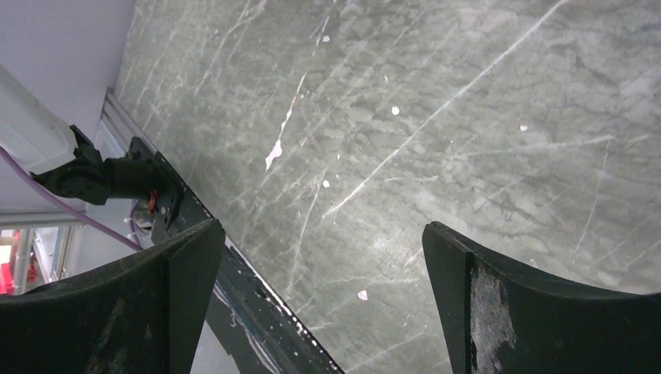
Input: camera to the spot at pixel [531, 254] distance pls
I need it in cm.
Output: 21.5 centimeters from the camera.
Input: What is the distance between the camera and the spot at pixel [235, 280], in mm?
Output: About 408 millimeters from the camera.
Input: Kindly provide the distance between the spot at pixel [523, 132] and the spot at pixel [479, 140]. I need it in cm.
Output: Estimated: 2.8 centimeters.
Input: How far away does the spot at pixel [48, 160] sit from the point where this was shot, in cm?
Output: The camera is 40.2 centimeters from the spot at pixel [48, 160].
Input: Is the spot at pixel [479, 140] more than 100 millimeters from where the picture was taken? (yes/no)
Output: Yes
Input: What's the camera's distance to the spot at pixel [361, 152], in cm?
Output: Estimated at 30.0 centimeters.
